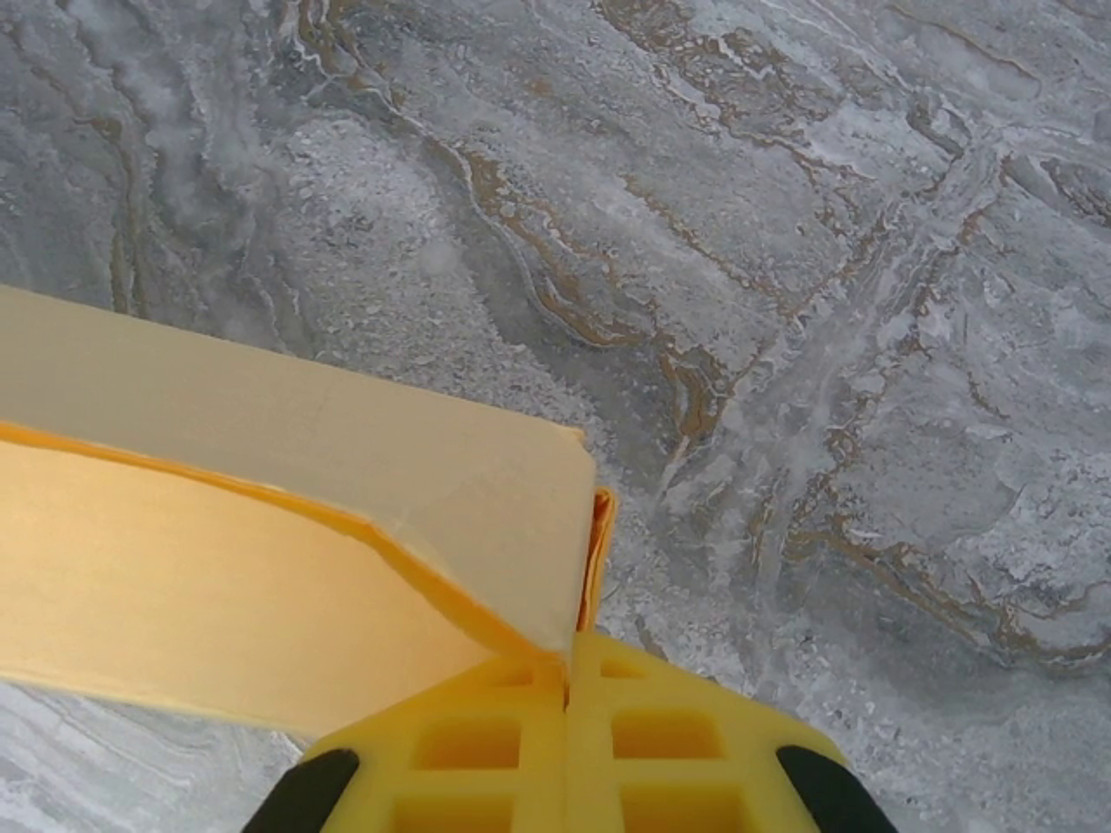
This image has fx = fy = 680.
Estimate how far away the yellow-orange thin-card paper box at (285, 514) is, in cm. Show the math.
True size ≈ 4.8 cm
Edge pixels: (249, 721), (313, 362)
Size in pixels = sqrt((313 - 249)^2 + (721 - 362)^2) = 365 px
Distance = focal length * true size / size in pixels = 680 * 4.8 / 365 = 8.9 cm
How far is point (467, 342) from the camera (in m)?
0.21
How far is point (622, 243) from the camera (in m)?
0.23
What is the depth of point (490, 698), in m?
0.07
